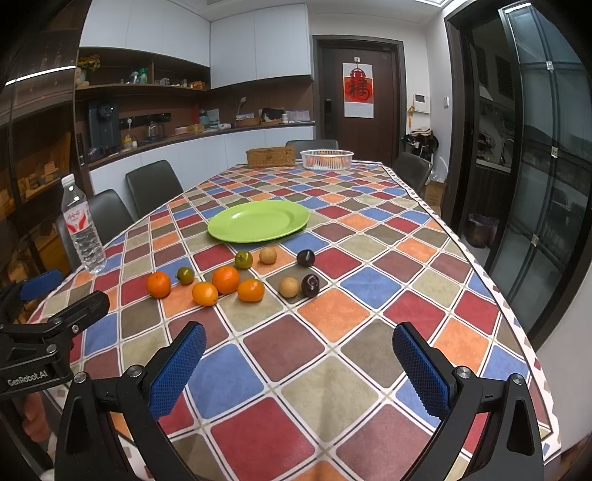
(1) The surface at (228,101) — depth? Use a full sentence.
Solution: The depth of the surface at (228,101) is 200.3 cm.
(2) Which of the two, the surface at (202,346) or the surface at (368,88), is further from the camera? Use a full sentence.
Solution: Out of the surface at (202,346) and the surface at (368,88), the one further from the camera is the surface at (368,88).
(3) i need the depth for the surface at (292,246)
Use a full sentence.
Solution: Along the camera's viewing axis, the surface at (292,246) is 40.3 cm out.
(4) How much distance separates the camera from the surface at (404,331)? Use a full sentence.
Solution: In this image, the depth of the surface at (404,331) is roughly 9.4 cm.
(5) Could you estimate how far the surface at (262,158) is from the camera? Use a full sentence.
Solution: From where the picture was taken, the surface at (262,158) is about 110.3 cm away.
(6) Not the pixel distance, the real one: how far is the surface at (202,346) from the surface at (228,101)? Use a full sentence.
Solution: The real-world distance between the surface at (202,346) and the surface at (228,101) is approximately 267.0 cm.
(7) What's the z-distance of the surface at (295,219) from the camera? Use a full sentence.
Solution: Relative to the camera, the surface at (295,219) sits at a depth of 47.4 cm.
